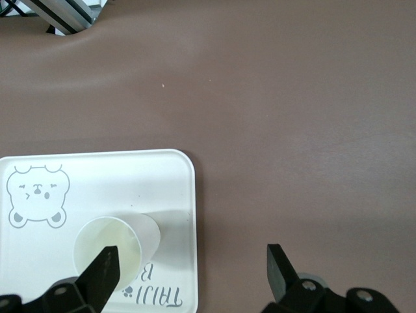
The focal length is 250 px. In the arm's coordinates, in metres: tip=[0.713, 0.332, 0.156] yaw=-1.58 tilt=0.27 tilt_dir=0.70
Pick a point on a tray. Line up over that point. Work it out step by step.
Tray: pixel (97, 183)
Spot straight below the gripper: (222, 215)
Offset right in the image ≈ -0.172 m
Offset up in the image ≈ 0.043 m
Image right, in the arm's axes = (cos(yaw), sin(yaw)) = (cos(-1.58), sin(-1.58)) = (-0.009, -1.000)
Image up, in the arm's axes = (-sin(yaw), cos(yaw)) = (1.000, -0.009)
Move = offset right * image right + offset up * image up = -0.172 * (-0.009, -1.000) + 0.043 * (1.000, -0.009) = (0.045, 0.172) m
New position = tip + move = (0.713, 0.332) + (0.045, 0.172) = (0.758, 0.504) m
Length of the move = sqrt(0.045^2 + 0.172^2) = 0.178 m
Lined up to begin with (within 0.02 m)? 0.178 >= 0.02, so no
